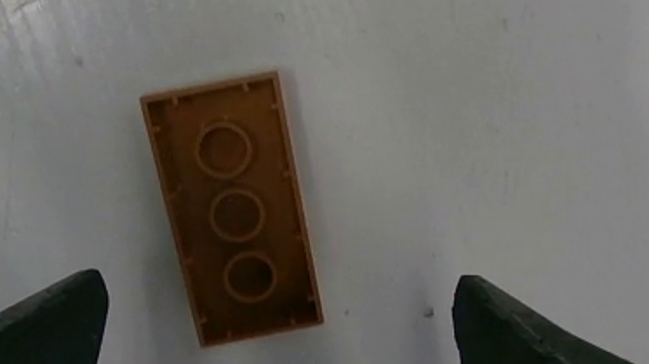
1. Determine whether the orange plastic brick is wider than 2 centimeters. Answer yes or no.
Yes.
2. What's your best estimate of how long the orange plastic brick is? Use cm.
6.3 centimeters.
